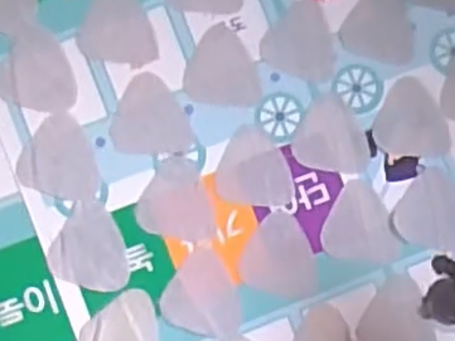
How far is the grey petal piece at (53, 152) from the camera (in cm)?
58.1
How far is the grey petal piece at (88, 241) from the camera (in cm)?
58.3
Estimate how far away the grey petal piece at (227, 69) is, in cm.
59.0
